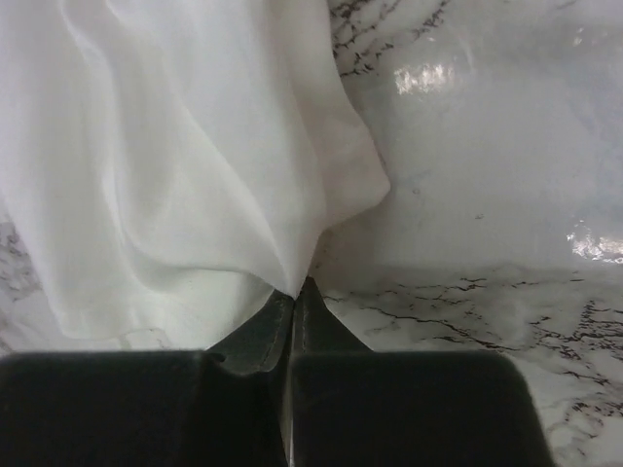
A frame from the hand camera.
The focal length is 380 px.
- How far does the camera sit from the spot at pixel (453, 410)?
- Roughly 31 mm.
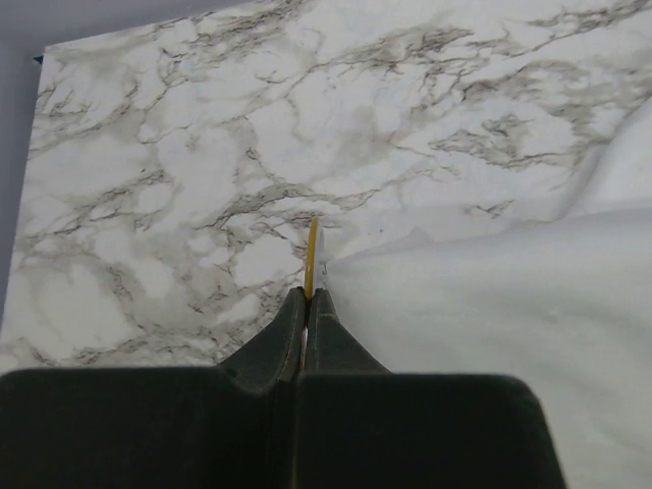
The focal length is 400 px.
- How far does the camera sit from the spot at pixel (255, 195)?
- Roughly 334 mm.
